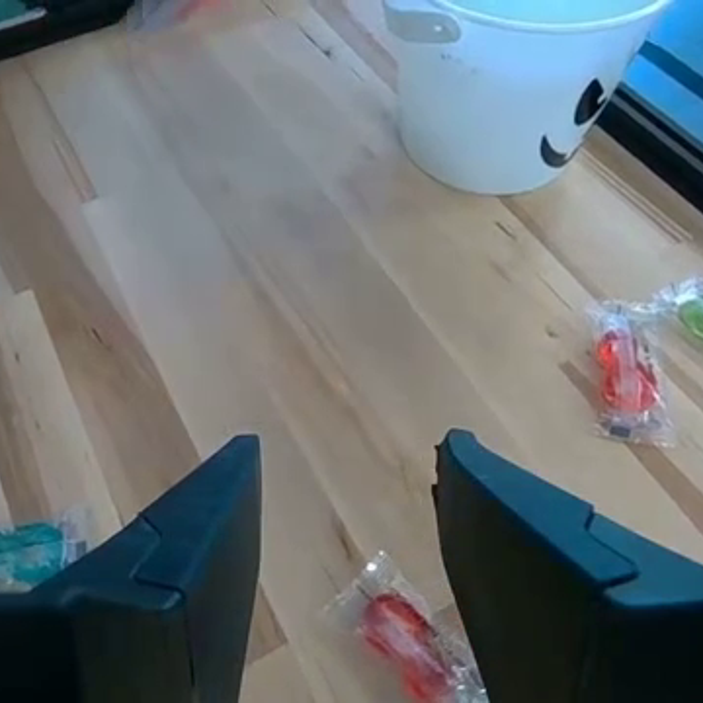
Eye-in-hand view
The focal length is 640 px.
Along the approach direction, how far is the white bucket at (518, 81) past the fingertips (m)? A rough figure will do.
Roughly 0.23m.

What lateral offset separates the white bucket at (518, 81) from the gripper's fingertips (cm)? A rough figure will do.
10cm to the right.

